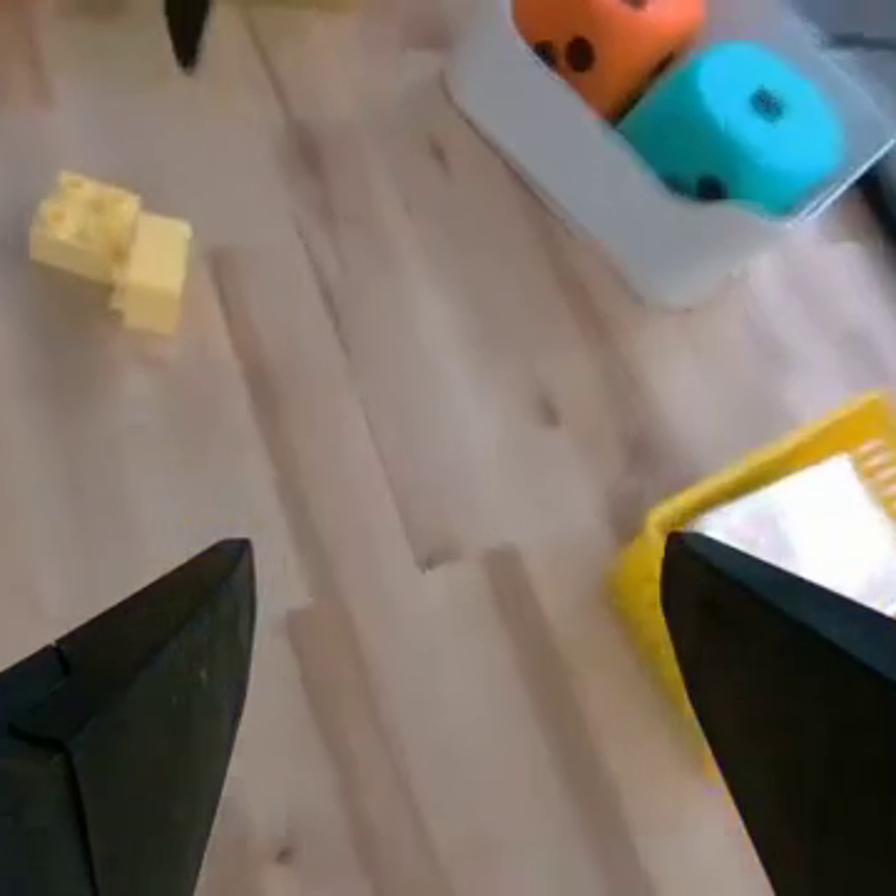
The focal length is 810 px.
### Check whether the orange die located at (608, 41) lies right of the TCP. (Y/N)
Y

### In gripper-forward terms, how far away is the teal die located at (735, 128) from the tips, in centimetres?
Looks like 27.2 cm.

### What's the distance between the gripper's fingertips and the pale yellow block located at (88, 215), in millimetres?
About 254 mm.

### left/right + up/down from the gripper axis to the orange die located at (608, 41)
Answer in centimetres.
The alignment correction needed for the orange die located at (608, 41) in the tool frame is 8.1 cm right and 9.7 cm up.

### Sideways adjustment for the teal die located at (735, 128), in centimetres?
Should be 13.1 cm right.

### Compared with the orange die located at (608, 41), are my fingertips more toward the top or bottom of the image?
The fingertips are nearer the bottom of the image than the orange die located at (608, 41).

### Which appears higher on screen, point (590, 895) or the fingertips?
The fingertips are higher in the image.

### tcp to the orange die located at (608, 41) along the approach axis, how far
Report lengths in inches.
The orange die located at (608, 41) is 12.0 in ahead.

